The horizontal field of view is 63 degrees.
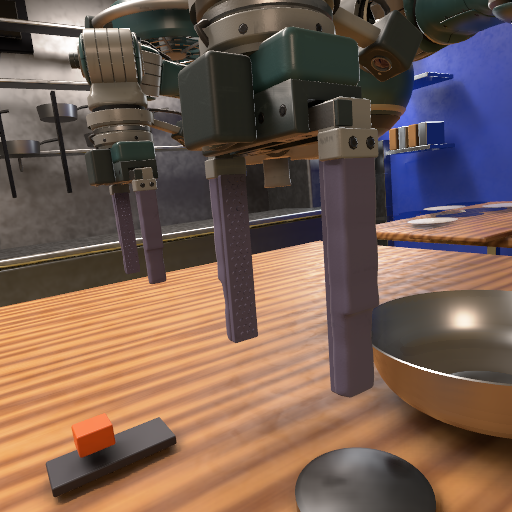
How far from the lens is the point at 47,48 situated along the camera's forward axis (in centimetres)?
332.4

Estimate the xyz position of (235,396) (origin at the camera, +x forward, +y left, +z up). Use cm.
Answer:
(53.3, 2.6, -18.1)

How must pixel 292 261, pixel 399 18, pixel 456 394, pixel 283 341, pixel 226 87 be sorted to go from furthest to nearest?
pixel 292 261 → pixel 283 341 → pixel 456 394 → pixel 399 18 → pixel 226 87

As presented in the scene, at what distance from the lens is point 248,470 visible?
15.42 inches

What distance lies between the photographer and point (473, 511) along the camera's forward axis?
319mm

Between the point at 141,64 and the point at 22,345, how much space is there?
640mm

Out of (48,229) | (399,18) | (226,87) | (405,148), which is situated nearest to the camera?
(226,87)

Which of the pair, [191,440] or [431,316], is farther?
[431,316]

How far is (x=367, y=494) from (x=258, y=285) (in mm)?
801

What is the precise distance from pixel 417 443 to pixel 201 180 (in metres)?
3.931

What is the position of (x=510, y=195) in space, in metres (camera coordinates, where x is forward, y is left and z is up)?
(2.945, -1.814, 0.431)

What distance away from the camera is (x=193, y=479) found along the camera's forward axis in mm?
387

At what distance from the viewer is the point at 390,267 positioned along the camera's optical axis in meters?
1.164

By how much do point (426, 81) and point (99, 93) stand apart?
323.4 cm

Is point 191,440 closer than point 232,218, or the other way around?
point 232,218

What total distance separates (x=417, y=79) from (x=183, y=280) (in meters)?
2.589

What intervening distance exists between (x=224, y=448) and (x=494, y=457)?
25.5cm

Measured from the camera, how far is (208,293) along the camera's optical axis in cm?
108.3

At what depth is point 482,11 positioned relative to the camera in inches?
13.13

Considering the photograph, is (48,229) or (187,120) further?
(48,229)

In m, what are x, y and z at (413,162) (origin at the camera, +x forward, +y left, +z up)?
(3.549, -1.353, 0.803)

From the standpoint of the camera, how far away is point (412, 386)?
388 millimetres

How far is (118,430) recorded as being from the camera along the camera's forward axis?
48.3 centimetres
